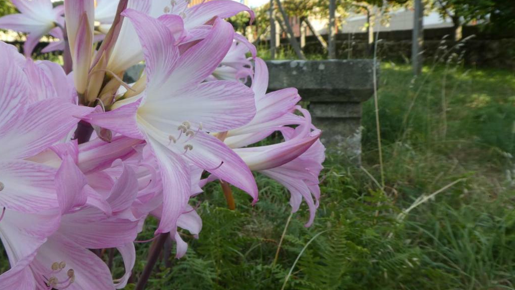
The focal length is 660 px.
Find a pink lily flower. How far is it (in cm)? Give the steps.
Pixel: (184, 112)
Edges: (161, 22), (175, 226)
Size in the image = √((175 - 161)² + (226 - 22)²) = 204 px
Physical size ≈ 9.7 cm
Depth = focal length · physical size / size in the image = 660 · 9.7 / 204 = 31.4 cm
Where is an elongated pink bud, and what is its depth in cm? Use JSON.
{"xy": [78, 6], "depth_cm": 31.3}
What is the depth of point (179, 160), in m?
0.310
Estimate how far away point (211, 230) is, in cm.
37.7
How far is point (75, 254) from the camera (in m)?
0.311
